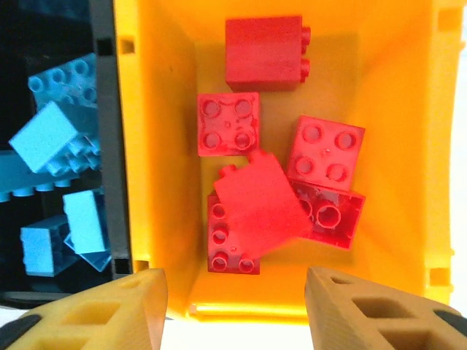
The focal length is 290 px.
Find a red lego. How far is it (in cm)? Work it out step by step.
Pixel: (265, 47)
Endpoints: (225, 53), (303, 53)
Span in pixels = 303 - 225 = 78 px
Actual span ≈ 3.8 cm
Distance from the camera = focal length * actual span / span in pixels = 290 * 3.8 / 78 = 14.1 cm
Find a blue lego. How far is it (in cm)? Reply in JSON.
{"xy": [18, 181], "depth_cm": 16.1}
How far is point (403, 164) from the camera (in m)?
0.119
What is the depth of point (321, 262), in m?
0.183
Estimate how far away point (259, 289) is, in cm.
16.1
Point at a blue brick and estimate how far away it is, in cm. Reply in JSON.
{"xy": [47, 255], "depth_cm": 17.7}
